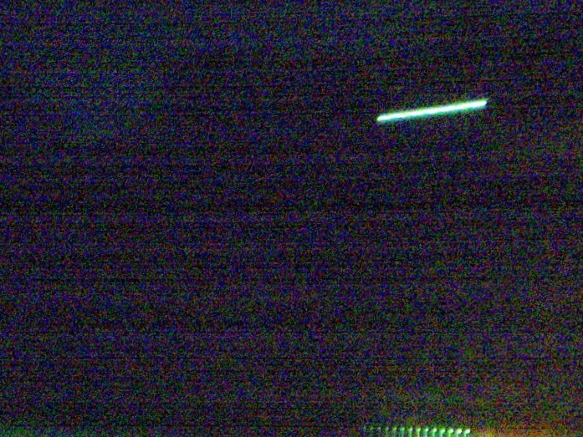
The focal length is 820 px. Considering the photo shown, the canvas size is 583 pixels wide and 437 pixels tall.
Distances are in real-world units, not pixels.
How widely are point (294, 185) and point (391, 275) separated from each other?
321cm

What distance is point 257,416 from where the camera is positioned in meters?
13.1

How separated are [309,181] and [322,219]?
1.21 metres

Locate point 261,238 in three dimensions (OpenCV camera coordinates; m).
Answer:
(-0.65, 0.40, 17.50)

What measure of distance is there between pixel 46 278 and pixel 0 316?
200 cm

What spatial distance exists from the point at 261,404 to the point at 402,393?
7.07 ft

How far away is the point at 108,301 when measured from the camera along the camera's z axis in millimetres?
19056

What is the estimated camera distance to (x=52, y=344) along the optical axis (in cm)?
1871

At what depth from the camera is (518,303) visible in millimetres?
5656

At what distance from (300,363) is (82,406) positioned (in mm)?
4480

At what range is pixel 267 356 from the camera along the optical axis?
1682 centimetres

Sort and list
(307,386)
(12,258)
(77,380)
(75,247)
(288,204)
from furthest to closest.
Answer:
(12,258) → (75,247) → (288,204) → (77,380) → (307,386)

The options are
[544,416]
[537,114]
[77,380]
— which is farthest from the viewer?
[77,380]

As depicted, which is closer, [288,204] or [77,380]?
[77,380]

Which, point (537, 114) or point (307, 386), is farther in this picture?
point (307, 386)

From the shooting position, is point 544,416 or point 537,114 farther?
point 537,114

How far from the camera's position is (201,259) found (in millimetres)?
18754

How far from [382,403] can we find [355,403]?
402mm

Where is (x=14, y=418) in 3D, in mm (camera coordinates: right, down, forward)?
(-4979, 3456, 14124)

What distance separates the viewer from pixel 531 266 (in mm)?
5622

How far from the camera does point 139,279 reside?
758 inches

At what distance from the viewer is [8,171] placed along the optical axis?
25.5m

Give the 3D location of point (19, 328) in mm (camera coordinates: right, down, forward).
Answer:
(-6681, 2540, 19559)
